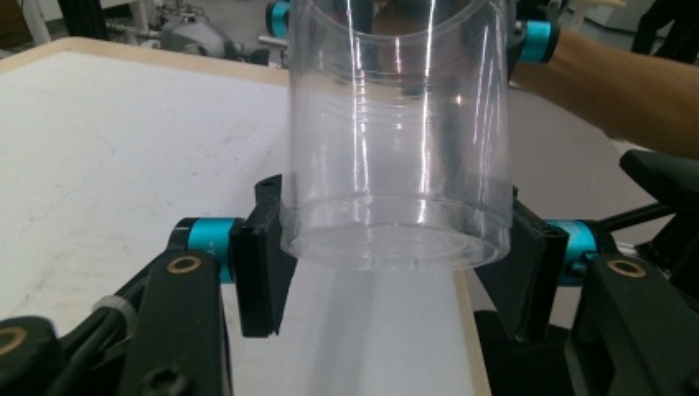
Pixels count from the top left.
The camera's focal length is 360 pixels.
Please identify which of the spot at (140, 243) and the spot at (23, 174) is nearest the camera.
spot at (140, 243)

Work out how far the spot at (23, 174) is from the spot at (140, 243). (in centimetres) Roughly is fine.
14

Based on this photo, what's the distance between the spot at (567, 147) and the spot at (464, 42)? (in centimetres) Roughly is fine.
239

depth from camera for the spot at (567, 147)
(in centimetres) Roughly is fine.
209

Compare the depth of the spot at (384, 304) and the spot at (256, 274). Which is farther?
spot at (384, 304)

